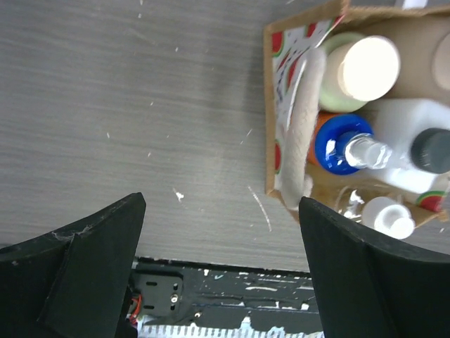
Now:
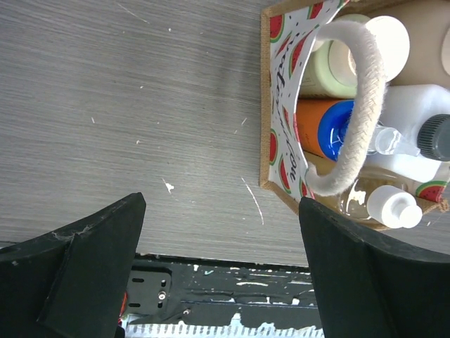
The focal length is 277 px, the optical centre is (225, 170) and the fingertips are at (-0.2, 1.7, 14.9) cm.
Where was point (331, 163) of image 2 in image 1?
[328, 174]
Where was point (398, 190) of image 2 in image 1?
[392, 202]
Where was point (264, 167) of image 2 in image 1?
[269, 176]
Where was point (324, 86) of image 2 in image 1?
[320, 101]
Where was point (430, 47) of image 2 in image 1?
[422, 62]
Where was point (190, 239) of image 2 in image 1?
[200, 245]
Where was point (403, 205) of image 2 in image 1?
[396, 216]
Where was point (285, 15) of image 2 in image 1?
[285, 33]
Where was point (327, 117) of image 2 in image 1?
[323, 130]
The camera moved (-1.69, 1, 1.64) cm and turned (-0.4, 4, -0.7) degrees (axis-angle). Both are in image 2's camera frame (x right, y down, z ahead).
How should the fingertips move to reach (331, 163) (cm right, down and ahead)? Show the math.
Match in image 1: (328, 174)
Lens distortion: small
Corrected for the turn = (328, 174) rotated by (0.4, -4, 0.7) degrees = (306, 173)
Disparity in x = 306 − 331 = -25 px
Pixels from centre = 306 − 225 = 81 px
Depth = (focal length × move right − pixels from centre × move ahead) / disparity = (277 × (-1.69) − 81 × 1.64) / (-25) = (-468.13 − 132.84) / (-25) = -600.97 / (-25) = 24.0 cm
Right of the camera = (x − centre x) × depth / focal length = (331 − 225) × 24.0 / 277 = 9.2 cm
Down from the camera = (y − centre y) × depth / focal length = (163 − 170) × 24.0 / 277 = -0.6 cm
Offset = (right, down, depth) − fingertips = (9.2, -0.6, 24.0) − (-0.2, 1.7, 14.9) = (9.4, -2.3, 9.1) cm
Between the fingers? no
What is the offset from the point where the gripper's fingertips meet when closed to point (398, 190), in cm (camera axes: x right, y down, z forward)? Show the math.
Match in image 1: (392, 202)
Lens distortion: small
Corrected for the turn = (392, 202) rotated by (0.4, -4, 0.7) degrees = (366, 201)
Disparity in x = 366 − 398 = -32 px
Pixels from centre = 366 − 225 = 141 px
Depth = (focal length × move right − pixels from centre × move ahead) / disparity = (277 × (-1.69) − 141 × 1.64) / (-32) = (-468.13 − 231.24) / (-32) = -699.37 / (-32) = 21.9 cm
Right of the camera ≈ 13.9 cm
Down from the camera ≈ 1.6 cm
Offset = (right, down, depth) − fingertips = (13.9, 1.6, 21.9) − (-0.2, 1.7, 14.9) = (14.1, -0.1, 7.0) cm
Between the fingers? no
